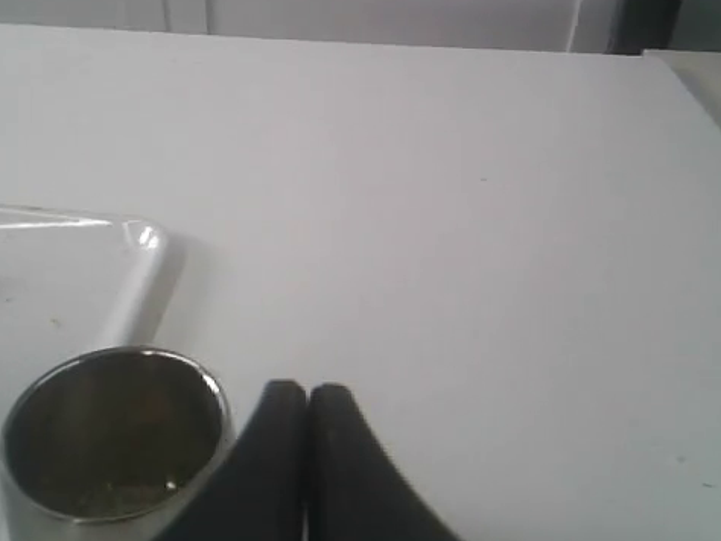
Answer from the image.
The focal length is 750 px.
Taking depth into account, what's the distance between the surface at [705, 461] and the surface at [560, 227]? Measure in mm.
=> The distance is about 182 millimetres.
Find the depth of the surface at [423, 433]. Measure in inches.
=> That's 13.6 inches.
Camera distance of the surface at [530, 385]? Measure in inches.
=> It's roughly 14.7 inches from the lens.
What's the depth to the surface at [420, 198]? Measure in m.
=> It's about 0.506 metres away.
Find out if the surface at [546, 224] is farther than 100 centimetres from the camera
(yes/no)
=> no
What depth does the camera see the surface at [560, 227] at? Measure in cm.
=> That's 48.8 centimetres.
